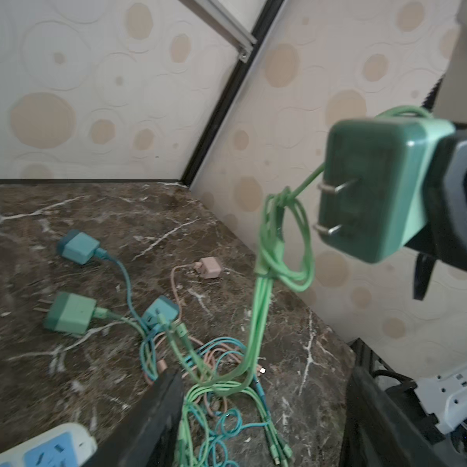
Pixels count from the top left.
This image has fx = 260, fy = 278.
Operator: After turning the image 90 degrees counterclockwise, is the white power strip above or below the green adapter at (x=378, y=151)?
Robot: Below
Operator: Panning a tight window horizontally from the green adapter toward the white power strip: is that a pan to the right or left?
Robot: Left
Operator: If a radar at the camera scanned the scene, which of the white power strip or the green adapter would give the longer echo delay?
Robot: The white power strip
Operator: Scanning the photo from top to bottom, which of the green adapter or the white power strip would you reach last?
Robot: The white power strip
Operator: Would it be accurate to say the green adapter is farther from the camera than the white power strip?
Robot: No
